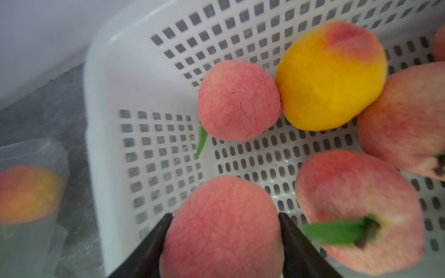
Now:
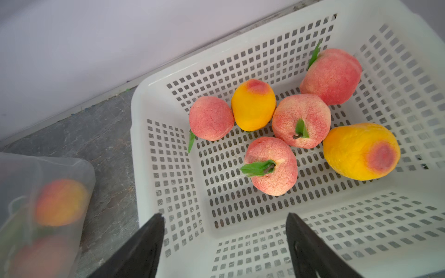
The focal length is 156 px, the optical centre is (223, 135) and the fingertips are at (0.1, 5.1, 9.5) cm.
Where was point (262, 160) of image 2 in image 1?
[351, 214]
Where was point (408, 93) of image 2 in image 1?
out of view
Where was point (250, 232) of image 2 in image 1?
out of view
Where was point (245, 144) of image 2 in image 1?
[293, 147]
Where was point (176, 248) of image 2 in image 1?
out of view
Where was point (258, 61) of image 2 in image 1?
out of view
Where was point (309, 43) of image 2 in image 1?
out of view
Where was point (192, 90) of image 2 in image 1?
[204, 49]
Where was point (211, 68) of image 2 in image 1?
out of view
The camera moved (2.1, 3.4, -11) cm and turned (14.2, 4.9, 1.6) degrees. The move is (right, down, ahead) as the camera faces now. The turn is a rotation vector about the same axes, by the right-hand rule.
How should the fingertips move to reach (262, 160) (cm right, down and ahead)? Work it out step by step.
Same point in image 1: (351, 214)
Lens distortion: small
With the camera's turn undone = (351, 214) rotated by (-14.2, -4.9, -1.6) degrees = (352, 258)
Shift in y = 258 - 160 = 98 px
Pixels from centre = 258 - 135 = 123 px
Depth = (focal length * move down - pixels from centre * move ahead) / shift = (156 * 3.4 - 123 * (-11)) / 98 = (530.4 - (-1353)) / 98 = 1883.4 / 98 = 19.2 cm
Right of the camera: about 4.8 cm
Down from the camera: about 2.9 cm
From the fingertips = (right, down, depth) - fingertips = (4.8, 2.9, 19.2) - (0.1, 5.1, 9.5) = (4.7, -2.2, 9.7) cm
Between the fingers? no
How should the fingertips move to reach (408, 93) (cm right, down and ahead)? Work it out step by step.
Same point in image 1: out of view, so can't triangulate
Depth: about 18.3 cm
Right of the camera: about 21.7 cm
Down from the camera: about -4.6 cm
From the fingertips = (right, down, depth) - fingertips = (21.7, -4.6, 18.3) - (0.1, 5.1, 9.5) = (21.6, -9.7, 8.8) cm
Between the fingers? no
